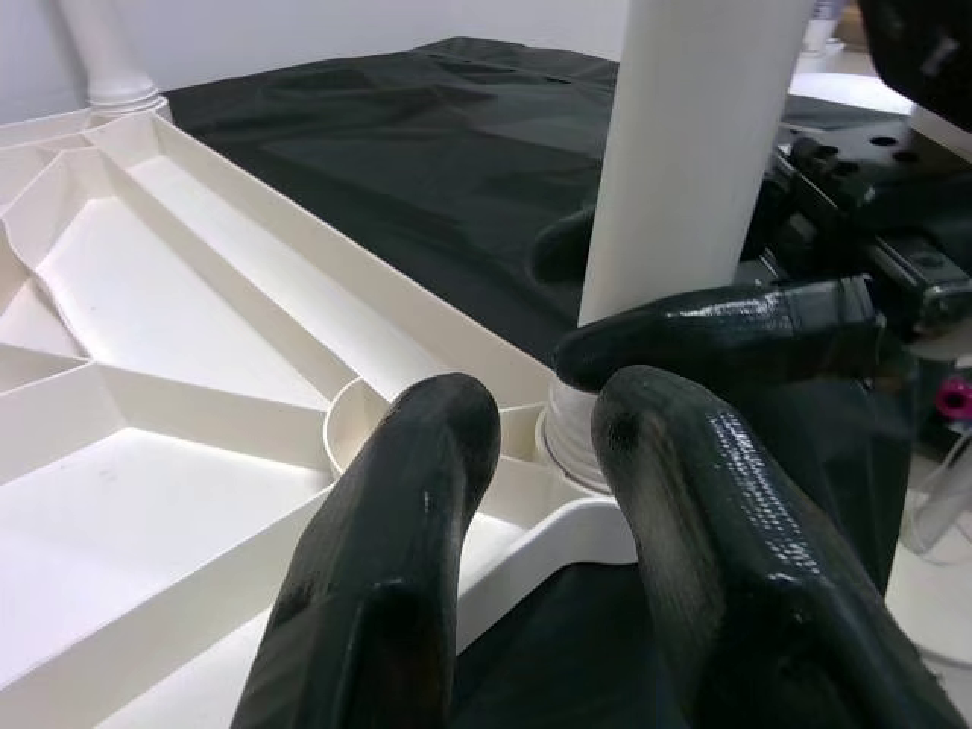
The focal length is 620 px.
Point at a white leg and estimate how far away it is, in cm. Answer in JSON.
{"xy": [706, 64], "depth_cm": 11.2}
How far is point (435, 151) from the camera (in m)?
0.443
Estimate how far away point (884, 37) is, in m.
0.135
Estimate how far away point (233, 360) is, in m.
0.241
